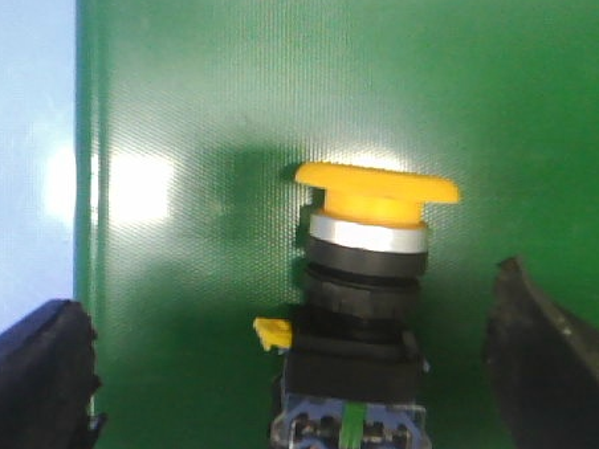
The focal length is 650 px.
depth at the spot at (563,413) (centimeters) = 9.0
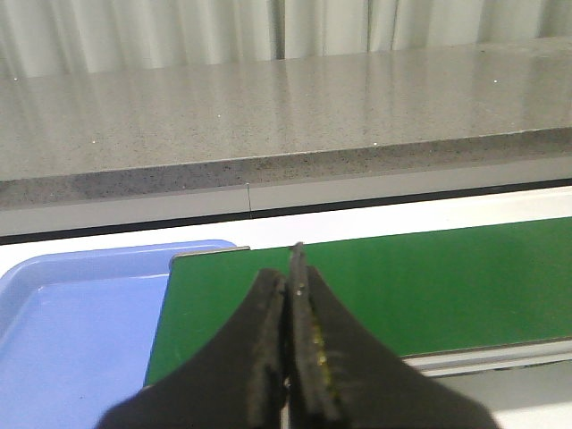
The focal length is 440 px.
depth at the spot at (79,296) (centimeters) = 48.4
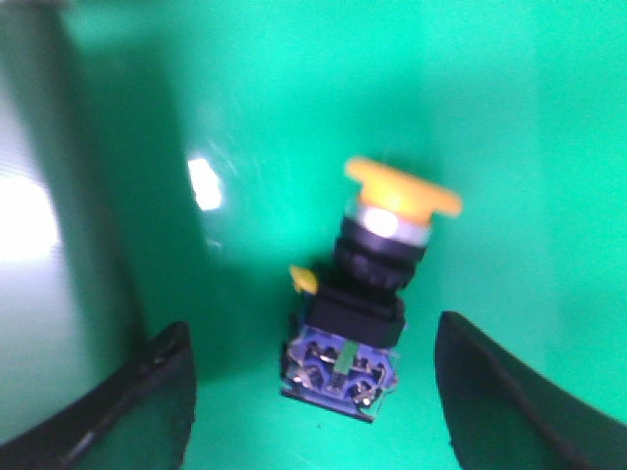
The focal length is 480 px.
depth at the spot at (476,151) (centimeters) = 17.3
